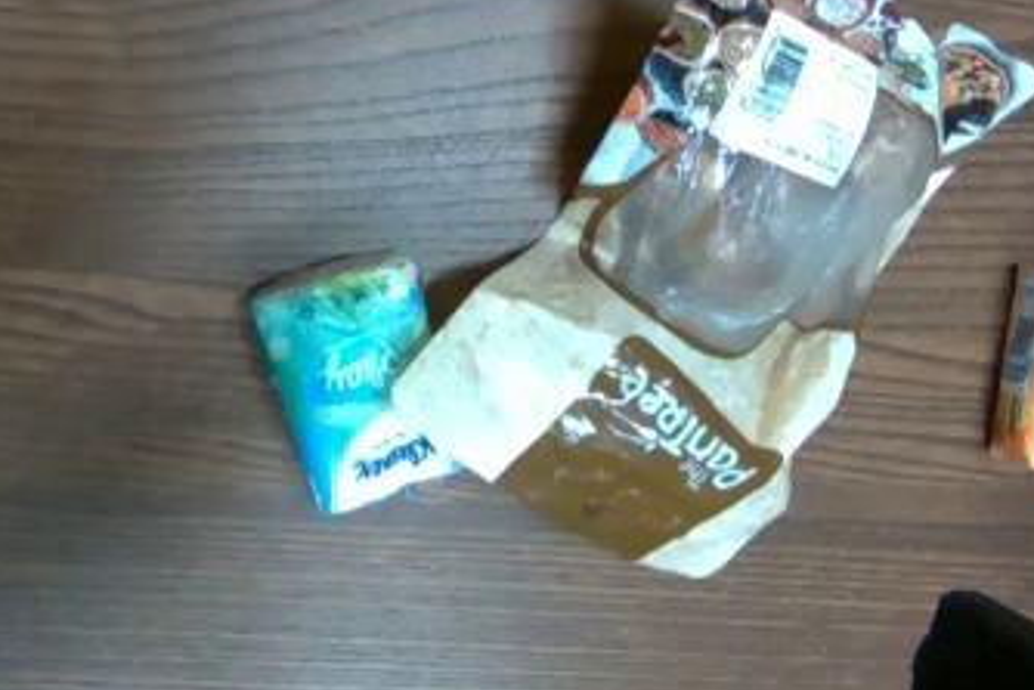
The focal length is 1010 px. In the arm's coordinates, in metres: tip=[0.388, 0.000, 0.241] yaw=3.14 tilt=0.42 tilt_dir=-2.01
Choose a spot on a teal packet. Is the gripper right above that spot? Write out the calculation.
Teal packet: at (345, 323)
Where the gripper would land: (299, 336)
Gap right in the picture ≈ 0.014 m
Gap up in the picture ≈ 0.004 m
Picture right, in the arm's axes = (cos(yaw), sin(yaw)) = (cos(3.14), sin(3.14)) = (-1.000, 0.002)
Picture up, in the arm's axes = (-sin(yaw), cos(yaw)) = (-0.002, -1.000)
Move = gap right × picture right + gap up × picture up = 0.014 × (-1.000, 0.002) + 0.004 × (-0.002, -1.000) = (-0.014, -0.004) m
Goal = tip + move = (0.388, 0.000) + (-0.014, -0.004) = (0.374, -0.004) m
Distance to move = √((-0.014)² + (-0.004)²) = 0.015 m
Lined up (within 0.02 m)? 0.015 < 0.02, so yes
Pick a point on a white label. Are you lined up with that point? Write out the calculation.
White label: at (790, 119)
Where the gripper would land: (299, 336)
Gap right in the picture ≈ 0.142 m
Gap up in the picture ≈ 0.066 m
Picture right, in the arm's axes = (cos(yaw), sin(yaw)) = (cos(3.14), sin(3.14)) = (-1.000, 0.002)
Picture up, in the arm's axes = (-sin(yaw), cos(yaw)) = (-0.002, -1.000)
Move = gap right × picture right + gap up × picture up = 0.142 × (-1.000, 0.002) + 0.066 × (-0.002, -1.000) = (-0.142, -0.066) m
Goal = tip + move = (0.388, 0.000) + (-0.142, -0.066) = (0.246, -0.066) m
Distance to move = √((-0.142)² + (-0.066)²) = 0.157 m
Lined up (within 0.02 m)? 0.157 ≥ 0.02, so no
